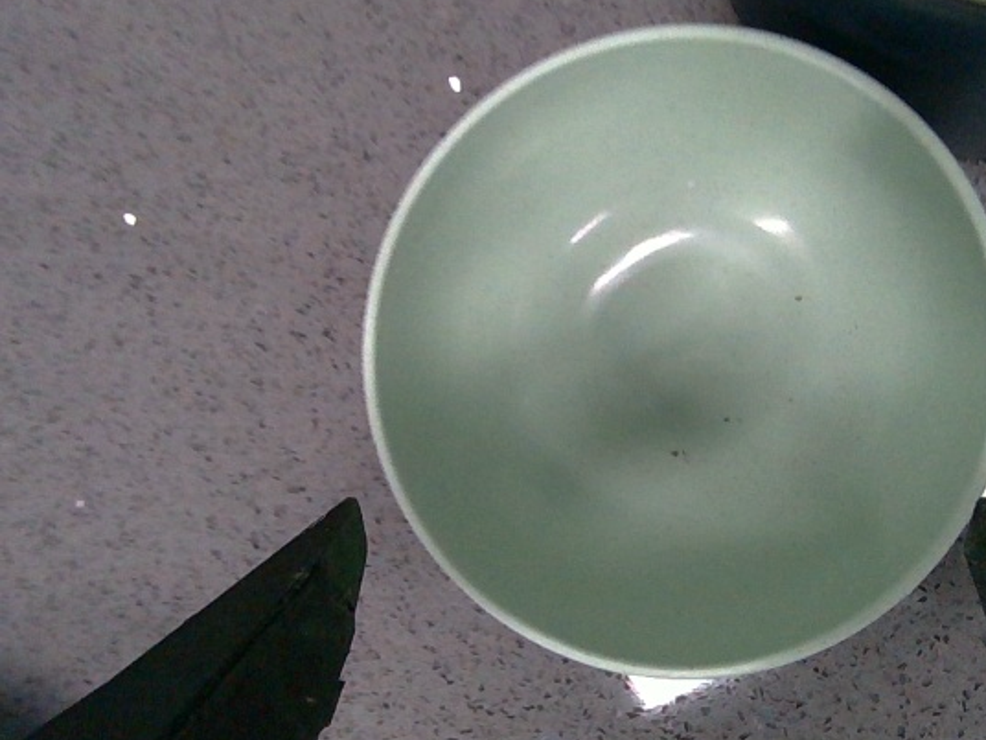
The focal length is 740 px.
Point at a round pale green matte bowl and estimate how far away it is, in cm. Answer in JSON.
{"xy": [688, 324], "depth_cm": 19.3}
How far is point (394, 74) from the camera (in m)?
0.22
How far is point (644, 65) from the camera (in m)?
0.15
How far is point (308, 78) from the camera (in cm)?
22.9
